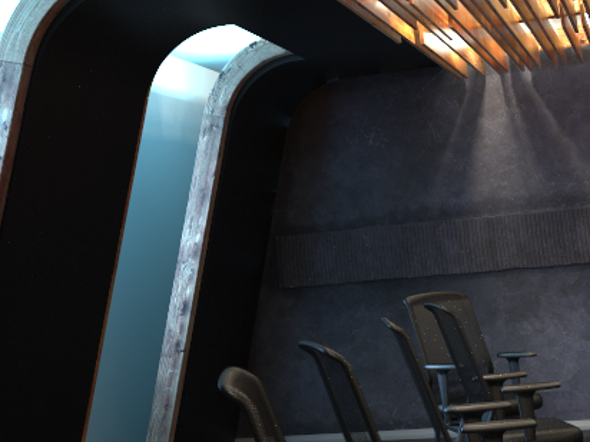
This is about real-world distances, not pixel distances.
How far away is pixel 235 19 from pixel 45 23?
158 centimetres

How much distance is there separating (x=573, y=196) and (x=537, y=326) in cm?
111

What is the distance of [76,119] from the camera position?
7.41 m

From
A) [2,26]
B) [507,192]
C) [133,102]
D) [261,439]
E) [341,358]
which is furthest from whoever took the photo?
[507,192]

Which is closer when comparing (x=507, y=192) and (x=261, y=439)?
(x=261, y=439)

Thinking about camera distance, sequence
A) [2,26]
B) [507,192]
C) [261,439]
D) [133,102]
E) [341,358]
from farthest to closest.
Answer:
[507,192] > [2,26] > [133,102] > [341,358] > [261,439]

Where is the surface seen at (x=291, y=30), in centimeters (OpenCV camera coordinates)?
(-2, -128, 856)

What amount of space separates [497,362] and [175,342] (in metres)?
2.78

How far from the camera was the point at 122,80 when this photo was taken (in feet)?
25.9

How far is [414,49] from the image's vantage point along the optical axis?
388 inches

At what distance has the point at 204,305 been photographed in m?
10.2

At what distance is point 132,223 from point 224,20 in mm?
3409

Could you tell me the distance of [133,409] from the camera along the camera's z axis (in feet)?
35.4

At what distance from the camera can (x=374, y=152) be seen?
1127cm

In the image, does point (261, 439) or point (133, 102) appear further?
point (133, 102)

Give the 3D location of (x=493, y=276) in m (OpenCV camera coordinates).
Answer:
(1.67, 0.45, 10.98)

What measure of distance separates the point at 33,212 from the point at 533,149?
5142 millimetres

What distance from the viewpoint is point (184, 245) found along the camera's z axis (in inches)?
393

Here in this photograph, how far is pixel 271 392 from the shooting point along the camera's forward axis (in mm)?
11510

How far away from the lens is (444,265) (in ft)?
36.3

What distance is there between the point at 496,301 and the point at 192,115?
3611 mm

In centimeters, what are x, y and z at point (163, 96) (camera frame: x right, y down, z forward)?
(-124, -116, 1193)
